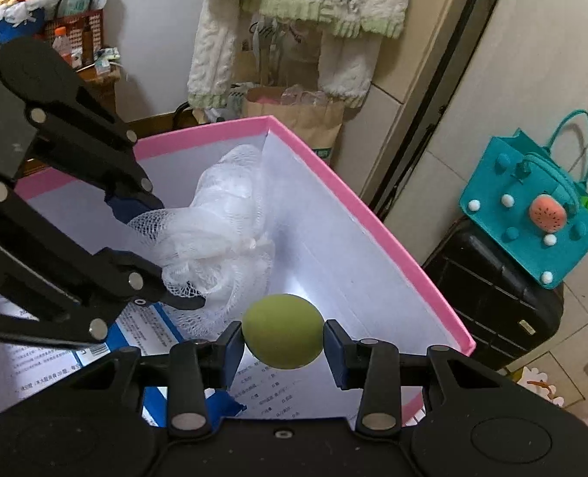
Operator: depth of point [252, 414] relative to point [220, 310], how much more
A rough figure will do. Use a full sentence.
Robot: The offset in depth of point [252, 414] relative to point [220, 310] is 5 cm.
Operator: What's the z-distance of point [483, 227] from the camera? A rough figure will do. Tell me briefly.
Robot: From the lens, point [483, 227] is about 61 cm away.
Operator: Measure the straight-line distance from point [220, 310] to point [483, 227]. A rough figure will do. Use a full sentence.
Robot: Taking depth into account, point [220, 310] and point [483, 227] are 65 cm apart.
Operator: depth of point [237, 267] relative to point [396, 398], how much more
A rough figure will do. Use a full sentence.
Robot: Compared with point [396, 398], point [237, 267] is farther from the lens by 8 cm.
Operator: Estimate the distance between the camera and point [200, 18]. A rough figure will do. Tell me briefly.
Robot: Measured from the camera, point [200, 18] is 64 cm away.
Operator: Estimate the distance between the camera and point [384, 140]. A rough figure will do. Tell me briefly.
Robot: Point [384, 140] appears at a camera distance of 104 cm.
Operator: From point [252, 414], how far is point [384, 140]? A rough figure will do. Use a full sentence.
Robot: Measured in 3D, the distance from point [252, 414] to point [384, 140] is 103 cm.
